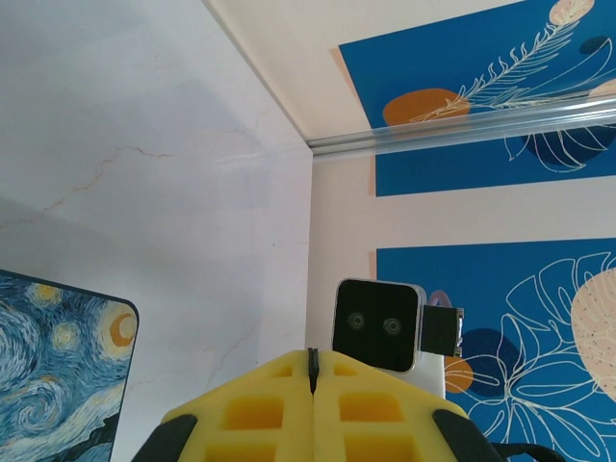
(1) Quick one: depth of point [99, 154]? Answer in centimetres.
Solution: About 30.8 cm from the camera.
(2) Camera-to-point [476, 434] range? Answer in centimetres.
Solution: The camera is 5.7 cm from point [476, 434].
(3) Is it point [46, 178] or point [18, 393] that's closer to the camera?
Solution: Point [18, 393] is nearer the lens.
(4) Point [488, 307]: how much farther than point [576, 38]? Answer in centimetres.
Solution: Roughly 11.9 cm.
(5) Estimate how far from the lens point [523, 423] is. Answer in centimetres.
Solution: It's roughly 59.9 cm from the lens.
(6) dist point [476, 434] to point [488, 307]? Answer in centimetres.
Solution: Looks like 68.5 cm.
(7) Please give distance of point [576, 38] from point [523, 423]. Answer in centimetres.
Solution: The distance is about 59.3 cm.
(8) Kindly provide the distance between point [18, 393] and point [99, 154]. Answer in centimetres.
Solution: Somewhere around 19.7 cm.
